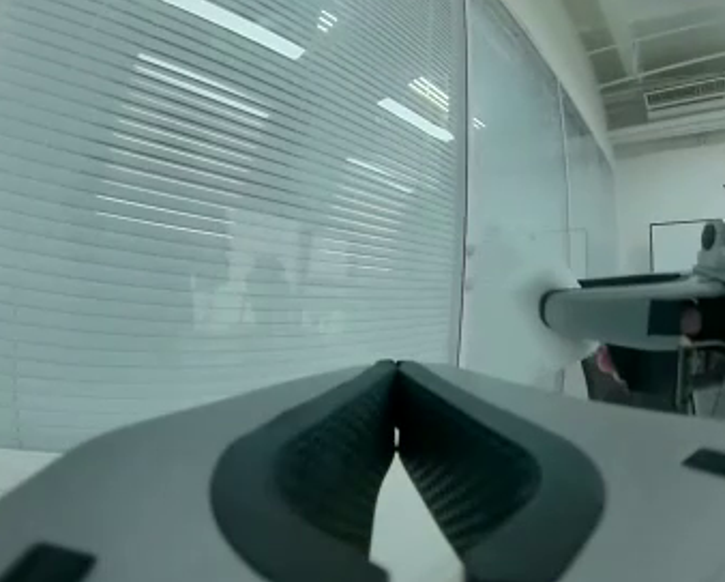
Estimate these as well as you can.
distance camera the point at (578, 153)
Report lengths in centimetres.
174.1cm
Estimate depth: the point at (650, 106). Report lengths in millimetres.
2096mm
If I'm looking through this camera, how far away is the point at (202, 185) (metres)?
0.443m
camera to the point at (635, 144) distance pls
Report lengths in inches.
104.2in
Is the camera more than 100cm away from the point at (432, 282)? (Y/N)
N
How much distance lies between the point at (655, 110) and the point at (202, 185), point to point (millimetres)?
3853mm
